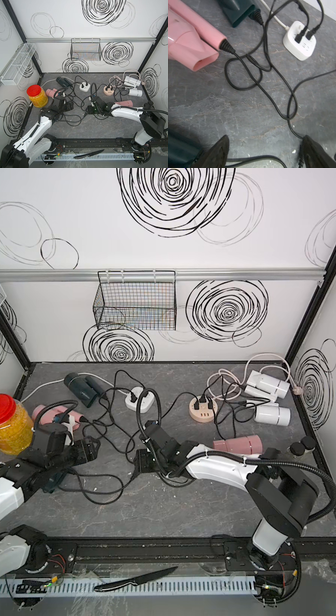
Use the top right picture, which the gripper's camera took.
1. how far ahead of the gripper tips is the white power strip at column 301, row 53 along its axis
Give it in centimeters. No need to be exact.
22 cm more.
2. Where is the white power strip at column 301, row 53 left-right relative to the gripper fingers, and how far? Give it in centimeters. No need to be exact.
That's 10 cm right.
